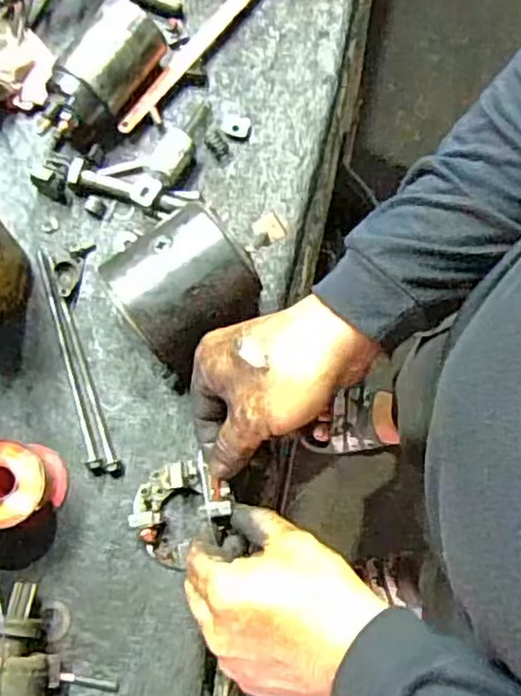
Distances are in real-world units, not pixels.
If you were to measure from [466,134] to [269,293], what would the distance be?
194 mm

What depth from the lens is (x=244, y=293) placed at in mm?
443

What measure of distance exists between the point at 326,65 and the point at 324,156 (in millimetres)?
70

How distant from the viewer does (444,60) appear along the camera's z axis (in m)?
1.356

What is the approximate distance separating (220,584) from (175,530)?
0.092m

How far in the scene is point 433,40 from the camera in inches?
54.29

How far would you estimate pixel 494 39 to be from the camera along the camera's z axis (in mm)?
1469

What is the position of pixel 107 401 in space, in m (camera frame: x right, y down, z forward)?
(-0.108, 0.037, 0.490)

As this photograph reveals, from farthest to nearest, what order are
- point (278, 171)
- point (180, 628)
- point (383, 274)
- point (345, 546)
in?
point (345, 546) → point (278, 171) → point (180, 628) → point (383, 274)

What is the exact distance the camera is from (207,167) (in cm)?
52.1

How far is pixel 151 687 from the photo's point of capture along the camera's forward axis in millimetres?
445

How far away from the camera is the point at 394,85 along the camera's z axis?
1.324 m

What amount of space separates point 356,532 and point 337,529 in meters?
0.032

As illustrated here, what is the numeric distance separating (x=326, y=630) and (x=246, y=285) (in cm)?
21.1

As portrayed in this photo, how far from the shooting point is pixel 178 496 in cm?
47.4

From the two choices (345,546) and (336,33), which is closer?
(336,33)

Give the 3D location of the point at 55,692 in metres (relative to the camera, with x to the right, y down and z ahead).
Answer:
(-0.129, 0.218, 0.444)

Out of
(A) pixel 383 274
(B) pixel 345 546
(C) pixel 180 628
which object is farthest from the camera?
(B) pixel 345 546

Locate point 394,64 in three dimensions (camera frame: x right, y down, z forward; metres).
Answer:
(0.269, -0.565, 1.327)

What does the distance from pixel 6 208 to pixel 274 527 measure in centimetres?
29.9

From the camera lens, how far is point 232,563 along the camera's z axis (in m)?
0.392

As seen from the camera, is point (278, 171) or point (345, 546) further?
point (345, 546)
